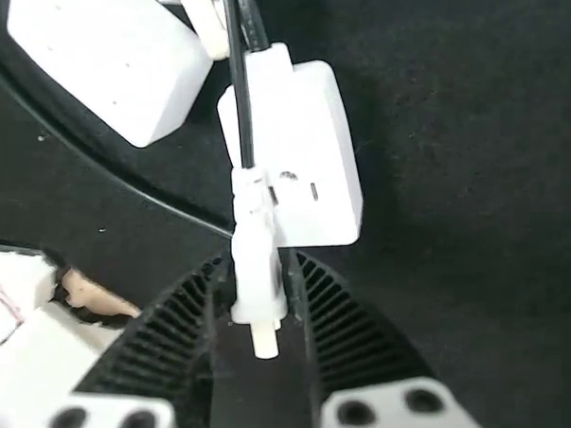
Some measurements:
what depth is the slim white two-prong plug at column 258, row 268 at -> 0.112 meters
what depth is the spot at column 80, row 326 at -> 0.223 meters
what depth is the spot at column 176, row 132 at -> 0.141 meters
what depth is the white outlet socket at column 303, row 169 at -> 0.115 meters
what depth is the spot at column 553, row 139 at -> 0.111 meters
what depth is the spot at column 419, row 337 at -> 0.165 meters
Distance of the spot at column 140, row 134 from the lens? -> 0.113 meters
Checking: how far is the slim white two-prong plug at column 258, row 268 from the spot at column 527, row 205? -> 0.078 meters
